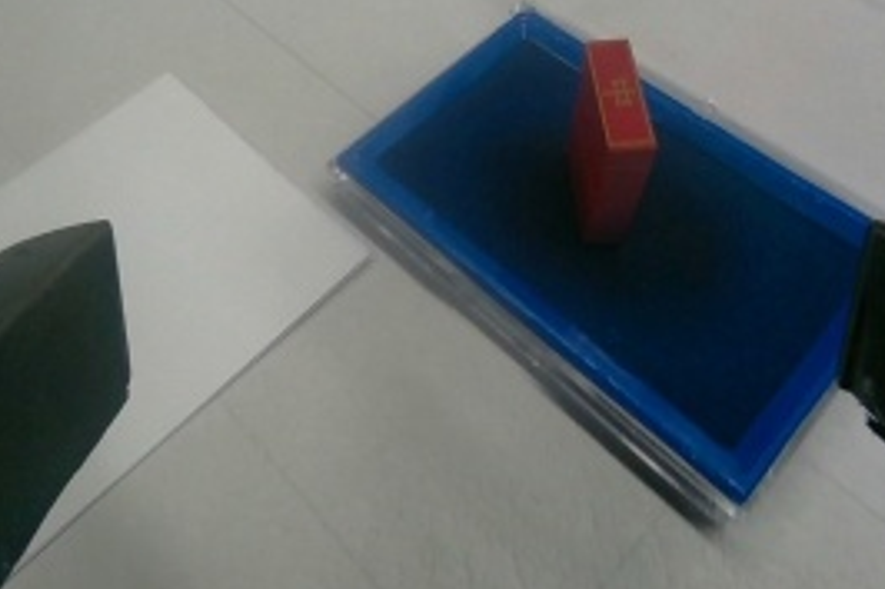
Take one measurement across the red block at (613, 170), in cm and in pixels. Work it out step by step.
Actual size ≈ 4.9 cm
Opposite edges: (613, 41), (613, 241)
Size in the image = 241 − 41 = 200 px
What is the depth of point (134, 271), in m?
0.210
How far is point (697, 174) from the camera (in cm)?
19.7
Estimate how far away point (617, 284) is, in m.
0.181
